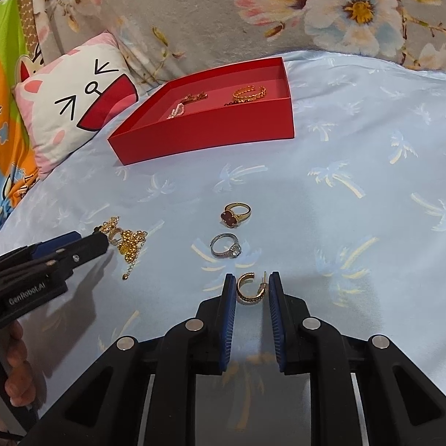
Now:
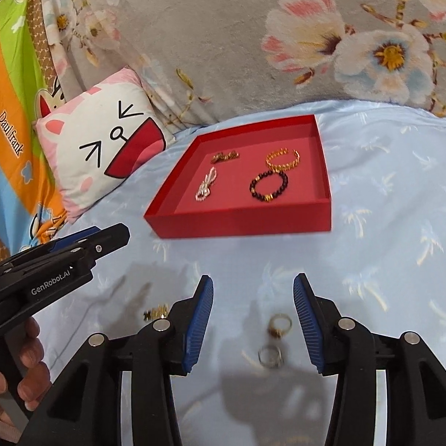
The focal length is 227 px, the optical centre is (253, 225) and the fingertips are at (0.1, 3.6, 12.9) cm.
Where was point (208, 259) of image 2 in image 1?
[167, 169]
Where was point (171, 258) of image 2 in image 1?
[131, 176]
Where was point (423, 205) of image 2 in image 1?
[392, 120]
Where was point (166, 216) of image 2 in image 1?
[130, 135]
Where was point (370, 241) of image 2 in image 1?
[336, 143]
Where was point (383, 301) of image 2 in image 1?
[356, 190]
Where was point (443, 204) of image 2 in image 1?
[413, 122]
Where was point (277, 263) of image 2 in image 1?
[237, 164]
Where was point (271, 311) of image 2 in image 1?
[227, 201]
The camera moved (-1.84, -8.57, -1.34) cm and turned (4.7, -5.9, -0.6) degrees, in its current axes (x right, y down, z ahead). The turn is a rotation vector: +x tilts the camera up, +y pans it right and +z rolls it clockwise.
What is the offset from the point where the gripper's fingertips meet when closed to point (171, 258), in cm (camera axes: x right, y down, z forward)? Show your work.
Match in image 1: (131, 176)
Lens distortion: too large to triangulate
Depth ≈ 28.5 cm
Right of the camera ≈ -10.8 cm
Down from the camera ≈ 4.4 cm
Offset = (right, down, depth) − fingertips = (-10.8, 4.4, 28.5) − (0.1, 3.6, 12.9) = (-10.9, 0.8, 15.6) cm
Between the fingers? no
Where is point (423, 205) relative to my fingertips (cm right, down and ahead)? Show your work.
Match in image 1: (392, 120)
Lens distortion: too large to triangulate
Depth ≈ 23.0 cm
Right of the camera ≈ 21.8 cm
Down from the camera ≈ -2.6 cm
Offset = (right, down, depth) − fingertips = (21.8, -2.6, 23.0) − (0.1, 3.6, 12.9) = (21.7, -6.2, 10.1) cm
Between the fingers? no
